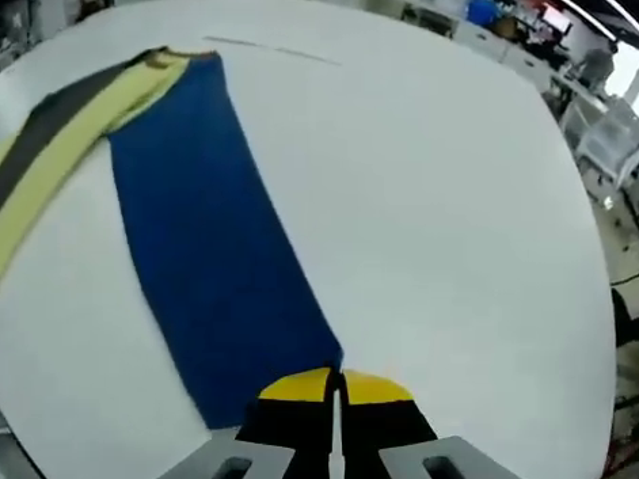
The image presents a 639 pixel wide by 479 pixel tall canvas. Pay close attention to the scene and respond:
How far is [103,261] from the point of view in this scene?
0.163 m

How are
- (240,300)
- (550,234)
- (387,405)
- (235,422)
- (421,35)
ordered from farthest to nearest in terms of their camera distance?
(421,35), (550,234), (240,300), (235,422), (387,405)

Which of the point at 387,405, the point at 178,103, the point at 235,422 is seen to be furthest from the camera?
the point at 178,103

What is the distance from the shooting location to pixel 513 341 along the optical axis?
16.5cm

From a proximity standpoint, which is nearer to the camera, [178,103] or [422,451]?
[422,451]

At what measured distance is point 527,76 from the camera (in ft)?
4.723

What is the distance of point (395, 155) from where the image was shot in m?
0.262

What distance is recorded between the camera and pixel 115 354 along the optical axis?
0.430ft

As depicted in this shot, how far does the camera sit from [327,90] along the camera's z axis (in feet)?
1.066

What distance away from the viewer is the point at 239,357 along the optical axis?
0.138m

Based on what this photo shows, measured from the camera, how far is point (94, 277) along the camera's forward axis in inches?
6.11

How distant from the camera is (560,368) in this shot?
0.151 meters

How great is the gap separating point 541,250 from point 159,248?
1.074 ft

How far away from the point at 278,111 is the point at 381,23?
64.8 cm

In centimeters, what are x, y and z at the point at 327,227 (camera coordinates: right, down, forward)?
(0.6, -0.9, 20.2)

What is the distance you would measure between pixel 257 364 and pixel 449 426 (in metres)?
0.118

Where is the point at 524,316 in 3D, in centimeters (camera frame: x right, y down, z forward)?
(15.8, 6.0, 17.7)

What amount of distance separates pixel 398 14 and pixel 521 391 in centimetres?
495.0

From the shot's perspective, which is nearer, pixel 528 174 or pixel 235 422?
pixel 235 422

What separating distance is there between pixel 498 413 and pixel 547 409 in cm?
5.3

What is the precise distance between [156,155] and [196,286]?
0.460ft

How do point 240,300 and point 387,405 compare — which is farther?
point 240,300

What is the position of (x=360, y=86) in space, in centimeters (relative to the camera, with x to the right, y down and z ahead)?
(5.2, -20.6, 34.5)
